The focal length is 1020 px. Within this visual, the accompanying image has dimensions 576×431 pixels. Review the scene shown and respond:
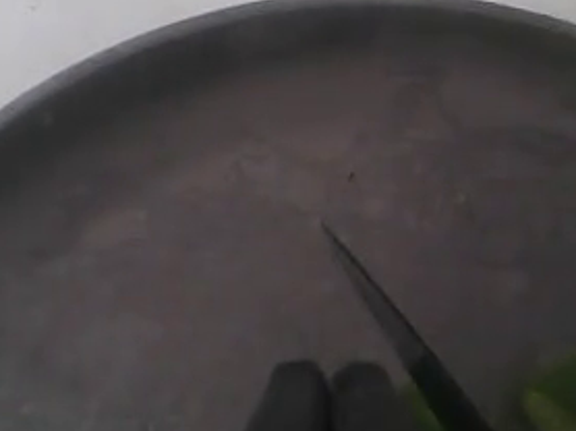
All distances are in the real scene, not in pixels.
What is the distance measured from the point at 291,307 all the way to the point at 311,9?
0.07 meters

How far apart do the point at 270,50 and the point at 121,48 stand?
3.3 cm

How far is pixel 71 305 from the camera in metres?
0.21

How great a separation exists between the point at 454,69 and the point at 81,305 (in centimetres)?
9.9

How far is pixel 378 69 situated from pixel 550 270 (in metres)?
0.06

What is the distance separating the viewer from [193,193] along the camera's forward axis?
220 mm

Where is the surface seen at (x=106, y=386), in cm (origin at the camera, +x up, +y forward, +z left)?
(-3.4, 20.7, 3.6)

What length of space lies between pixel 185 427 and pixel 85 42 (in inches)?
3.50

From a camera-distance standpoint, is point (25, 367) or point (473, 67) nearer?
point (25, 367)

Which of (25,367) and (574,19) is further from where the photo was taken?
(574,19)

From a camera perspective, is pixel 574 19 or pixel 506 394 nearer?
pixel 506 394

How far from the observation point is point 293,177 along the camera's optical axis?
0.23m

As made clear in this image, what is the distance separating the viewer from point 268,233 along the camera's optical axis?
22.1 centimetres

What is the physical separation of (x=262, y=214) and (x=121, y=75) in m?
0.04

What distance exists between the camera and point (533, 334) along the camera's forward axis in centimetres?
22.4

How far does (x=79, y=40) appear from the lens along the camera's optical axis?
0.759 ft

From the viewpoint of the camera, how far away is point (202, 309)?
21.4 cm

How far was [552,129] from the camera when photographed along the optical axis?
23.7cm

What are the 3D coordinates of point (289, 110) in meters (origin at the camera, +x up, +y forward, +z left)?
(0.023, 0.227, 0.000)

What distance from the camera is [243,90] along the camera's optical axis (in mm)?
225

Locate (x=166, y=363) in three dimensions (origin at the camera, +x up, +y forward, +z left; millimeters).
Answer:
(-30, 210, 25)
